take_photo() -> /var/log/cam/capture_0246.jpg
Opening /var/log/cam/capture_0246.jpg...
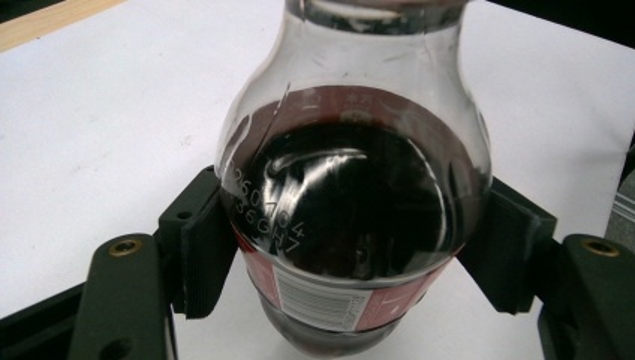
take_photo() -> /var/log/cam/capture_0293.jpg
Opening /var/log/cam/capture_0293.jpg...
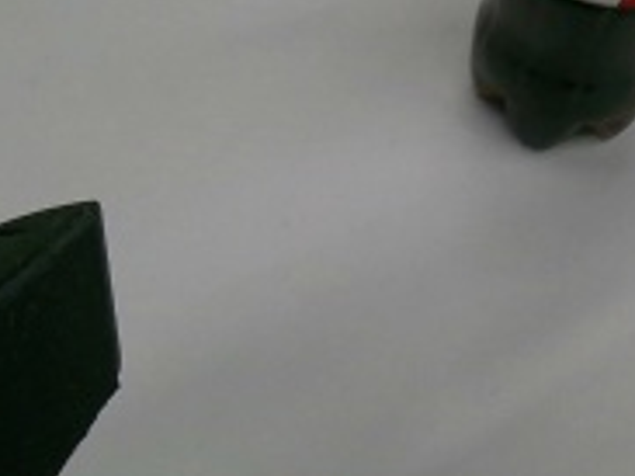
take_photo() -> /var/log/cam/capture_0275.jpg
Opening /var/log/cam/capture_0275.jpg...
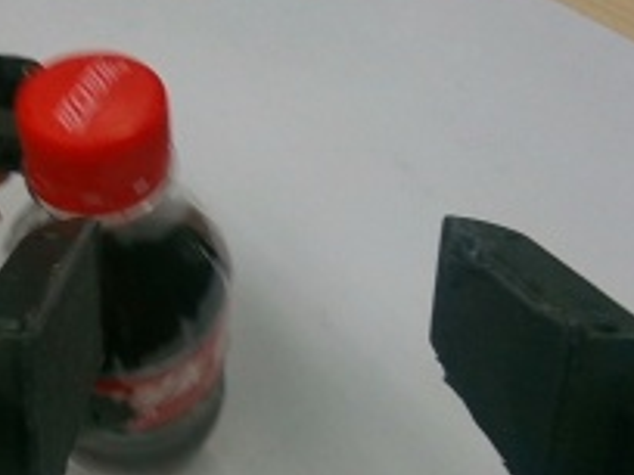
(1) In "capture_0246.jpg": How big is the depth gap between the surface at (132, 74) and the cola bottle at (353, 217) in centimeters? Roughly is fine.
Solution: 23cm.
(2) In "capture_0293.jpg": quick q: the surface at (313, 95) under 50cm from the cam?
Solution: Yes.
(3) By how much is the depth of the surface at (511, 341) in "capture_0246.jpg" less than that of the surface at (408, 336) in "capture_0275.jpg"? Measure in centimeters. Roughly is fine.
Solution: 13cm.
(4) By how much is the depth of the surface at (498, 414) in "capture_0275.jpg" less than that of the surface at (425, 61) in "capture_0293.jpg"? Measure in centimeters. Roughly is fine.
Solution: 18cm.
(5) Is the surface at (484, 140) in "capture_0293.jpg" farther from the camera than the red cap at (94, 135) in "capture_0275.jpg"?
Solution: Yes.
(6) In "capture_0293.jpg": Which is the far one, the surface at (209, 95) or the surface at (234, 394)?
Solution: The surface at (209, 95).
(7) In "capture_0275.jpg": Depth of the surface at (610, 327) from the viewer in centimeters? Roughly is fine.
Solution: 8cm.
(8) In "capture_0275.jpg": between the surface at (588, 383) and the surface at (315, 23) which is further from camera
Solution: The surface at (315, 23).
